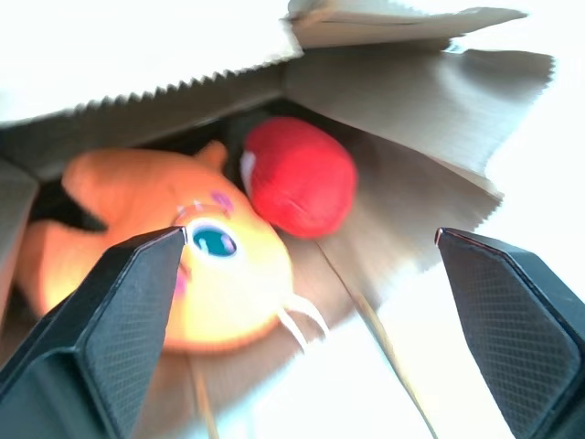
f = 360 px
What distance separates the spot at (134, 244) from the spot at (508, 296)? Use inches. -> roughly 3.2 inches
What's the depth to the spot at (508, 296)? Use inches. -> Estimated at 2.8 inches.
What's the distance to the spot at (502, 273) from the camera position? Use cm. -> The spot at (502, 273) sits about 7.4 centimeters away.
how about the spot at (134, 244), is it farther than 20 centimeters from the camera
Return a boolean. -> false
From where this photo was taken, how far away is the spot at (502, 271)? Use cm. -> It's about 7.4 centimeters away.
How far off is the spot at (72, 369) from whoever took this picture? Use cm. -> 5.6 centimeters, roughly.
